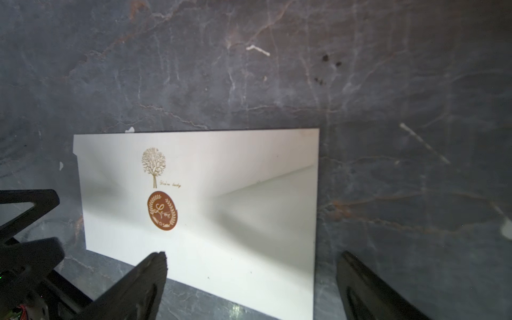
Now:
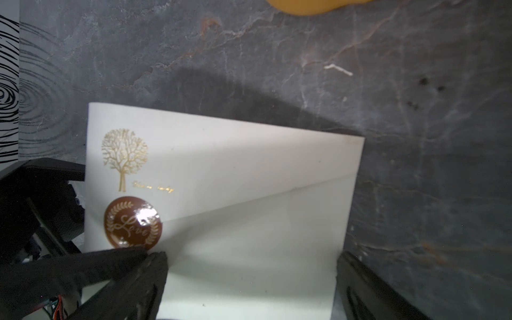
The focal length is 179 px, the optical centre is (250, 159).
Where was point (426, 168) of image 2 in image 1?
[331, 136]
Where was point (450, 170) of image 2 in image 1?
[348, 136]
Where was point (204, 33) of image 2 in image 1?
[134, 16]
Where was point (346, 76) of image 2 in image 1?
[265, 56]
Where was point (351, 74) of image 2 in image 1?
[269, 54]
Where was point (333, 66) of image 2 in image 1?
[253, 46]
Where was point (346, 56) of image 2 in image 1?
[263, 37]
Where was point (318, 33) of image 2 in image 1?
[238, 15]
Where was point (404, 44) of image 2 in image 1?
[309, 24]
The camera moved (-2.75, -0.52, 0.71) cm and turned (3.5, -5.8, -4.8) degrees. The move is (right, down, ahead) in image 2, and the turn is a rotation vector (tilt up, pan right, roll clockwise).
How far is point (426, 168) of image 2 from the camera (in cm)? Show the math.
Match in image 1: (331, 136)
Lens distortion: small
Corrected for the turn = (331, 136) rotated by (-3.5, 5.8, 4.8) degrees = (355, 154)
Parallax in x = 355 - 426 = -71 px
Pixels from centre = 355 - 250 = 105 px
Depth = (focal length · move right - pixels from centre · move ahead) / parallax = (179 · (-2.75) - 105 · 0.71) / (-71) = (-492.25 - 74.55) / (-71) = -566.8 / (-71) = 8.0 cm
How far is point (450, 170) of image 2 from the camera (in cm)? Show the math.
Match in image 1: (348, 136)
Lens distortion: small
Corrected for the turn = (348, 136) rotated by (-3.5, 5.8, 4.8) degrees = (374, 155)
Parallax in x = 374 - 450 = -76 px
Pixels from centre = 374 - 250 = 124 px
Depth = (focal length · move right - pixels from centre · move ahead) / parallax = (179 · (-2.75) - 124 · 0.71) / (-76) = (-492.25 - 88.04) / (-76) = -580.29 / (-76) = 7.6 cm
